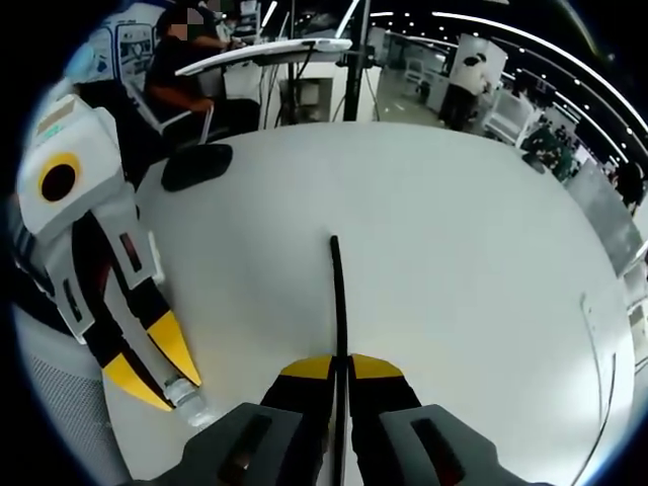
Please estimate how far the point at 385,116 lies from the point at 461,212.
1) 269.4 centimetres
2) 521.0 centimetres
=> 1
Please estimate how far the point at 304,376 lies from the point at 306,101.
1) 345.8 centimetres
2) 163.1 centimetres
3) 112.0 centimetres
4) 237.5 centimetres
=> 4
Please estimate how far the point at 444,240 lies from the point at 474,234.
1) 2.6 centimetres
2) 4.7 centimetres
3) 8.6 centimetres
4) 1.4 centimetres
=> 2
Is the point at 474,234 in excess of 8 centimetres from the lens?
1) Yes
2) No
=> 1
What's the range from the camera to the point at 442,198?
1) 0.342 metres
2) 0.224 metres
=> 2
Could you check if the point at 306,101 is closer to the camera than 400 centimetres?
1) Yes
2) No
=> 1
